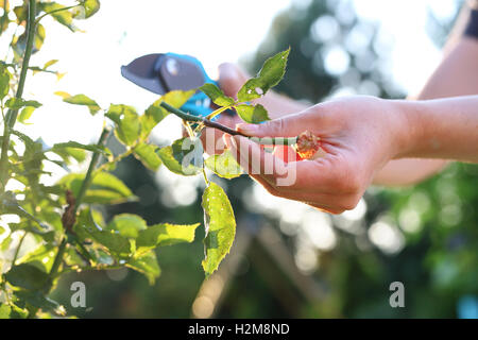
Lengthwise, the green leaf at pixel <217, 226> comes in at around 0.065 meters.
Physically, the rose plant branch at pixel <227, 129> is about 0.109 meters in length.
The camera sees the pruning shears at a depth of 0.676 meters.
